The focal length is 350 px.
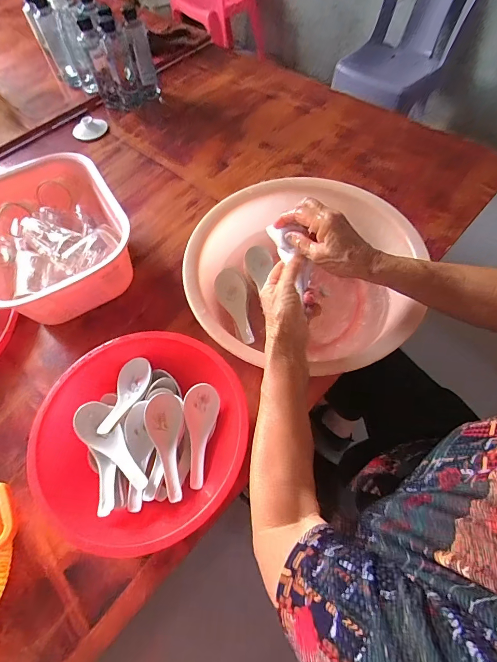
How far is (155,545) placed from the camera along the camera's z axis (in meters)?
0.349

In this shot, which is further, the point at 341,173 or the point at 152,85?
the point at 152,85

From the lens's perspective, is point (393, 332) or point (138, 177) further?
point (138, 177)

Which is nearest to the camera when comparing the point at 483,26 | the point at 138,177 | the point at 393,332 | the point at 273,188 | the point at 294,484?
the point at 294,484

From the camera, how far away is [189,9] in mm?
1627

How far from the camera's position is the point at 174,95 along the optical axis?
2.857ft

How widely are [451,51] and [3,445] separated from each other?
5.653 feet

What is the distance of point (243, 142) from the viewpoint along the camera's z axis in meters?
0.781

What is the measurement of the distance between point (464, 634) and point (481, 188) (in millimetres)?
755

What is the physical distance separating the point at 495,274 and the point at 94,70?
3.062 feet

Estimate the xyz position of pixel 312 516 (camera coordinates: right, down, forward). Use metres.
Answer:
(0.054, 0.158, 0.295)

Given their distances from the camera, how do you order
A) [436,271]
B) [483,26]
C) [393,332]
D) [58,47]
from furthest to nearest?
[483,26] > [58,47] > [393,332] > [436,271]

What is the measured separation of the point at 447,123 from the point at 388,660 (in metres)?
1.868

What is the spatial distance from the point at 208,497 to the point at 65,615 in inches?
7.81

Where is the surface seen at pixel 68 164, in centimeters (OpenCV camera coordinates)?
(-31.1, -28.6, 59.7)

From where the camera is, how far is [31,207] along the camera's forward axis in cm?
59.4

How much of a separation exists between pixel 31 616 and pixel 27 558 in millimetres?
59

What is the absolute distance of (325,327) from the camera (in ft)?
1.716

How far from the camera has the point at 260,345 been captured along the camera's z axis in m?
0.491

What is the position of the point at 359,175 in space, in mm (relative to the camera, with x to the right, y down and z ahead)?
(225, -317, 704)

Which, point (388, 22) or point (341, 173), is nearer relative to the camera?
point (341, 173)

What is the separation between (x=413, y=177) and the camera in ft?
2.312

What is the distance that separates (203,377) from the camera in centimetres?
46.5
